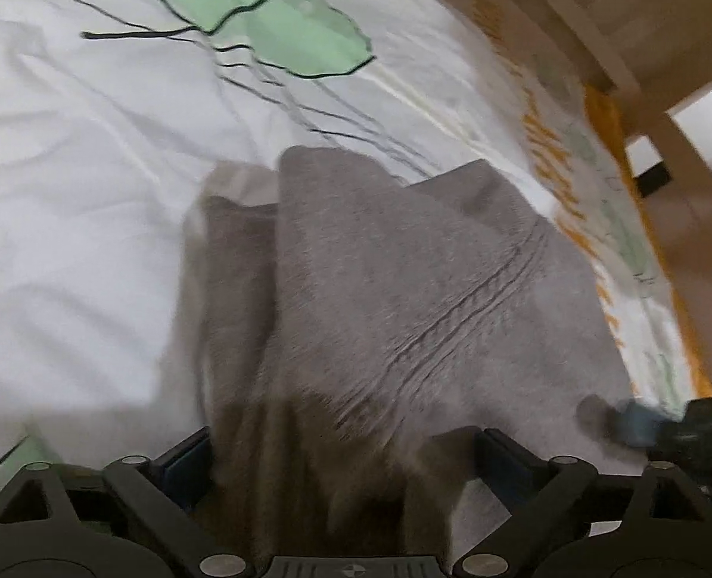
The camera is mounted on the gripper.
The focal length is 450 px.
### From this vantage point, how far off is the white bed cover at (30, 145), in inches? Leave out the unit.
4.8

### Would you say the point at (24, 348) lies more than 2 inches from where the camera is?
yes

### The point at (141, 219) vs the point at (340, 21), which is nearer the lens?
point at (141, 219)

### Of the point at (605, 46) and the point at (47, 217), which sits deeper in the scene?
point at (605, 46)

### The point at (304, 504) is how far from the camera, in inches? Leave out the unit.
4.3

### If I'm looking through this camera, how far away is the point at (227, 461), in inches? Leave out the unit.
4.4

### What's the distance between the point at (340, 21) and the white bed cover at (30, 145), in inches? Leave out the unit.
12.8

